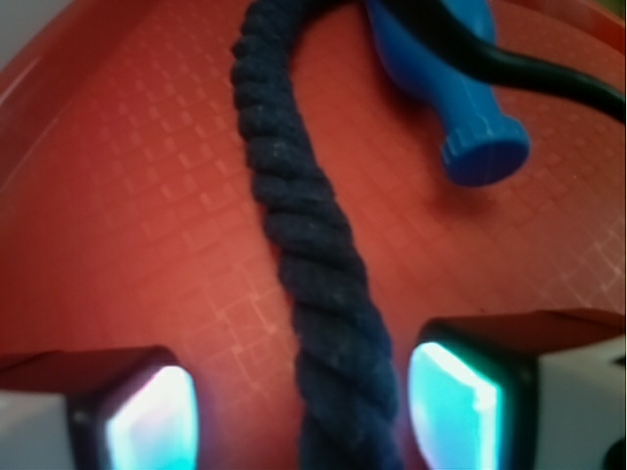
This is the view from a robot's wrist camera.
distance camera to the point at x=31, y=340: 7 cm
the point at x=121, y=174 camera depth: 8 cm
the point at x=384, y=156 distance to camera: 9 cm
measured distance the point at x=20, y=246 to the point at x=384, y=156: 10 cm
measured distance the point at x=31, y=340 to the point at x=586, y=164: 15 cm
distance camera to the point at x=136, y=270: 7 cm
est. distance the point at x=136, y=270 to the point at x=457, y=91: 8 cm
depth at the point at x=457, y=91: 7 cm
